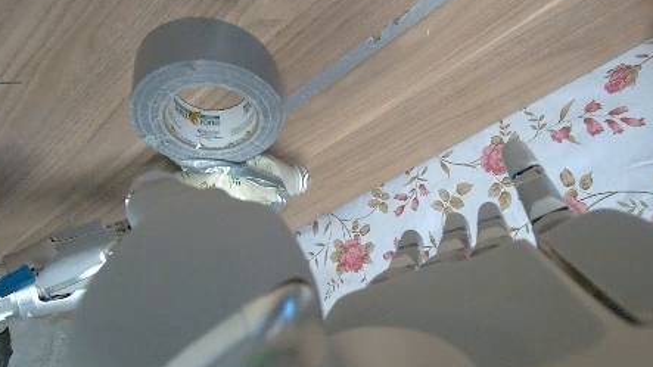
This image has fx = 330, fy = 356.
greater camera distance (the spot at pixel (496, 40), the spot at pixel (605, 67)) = spot at pixel (605, 67)
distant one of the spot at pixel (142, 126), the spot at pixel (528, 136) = spot at pixel (528, 136)
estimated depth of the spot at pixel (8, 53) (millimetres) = 277
